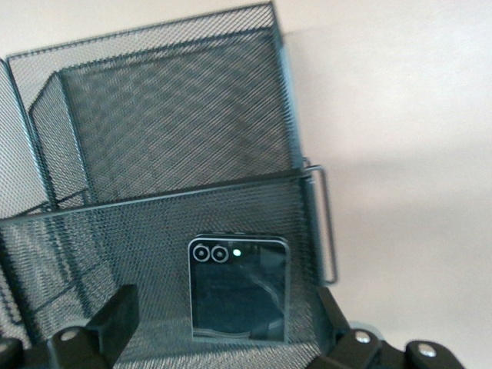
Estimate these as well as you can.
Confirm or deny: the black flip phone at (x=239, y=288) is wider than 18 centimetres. No
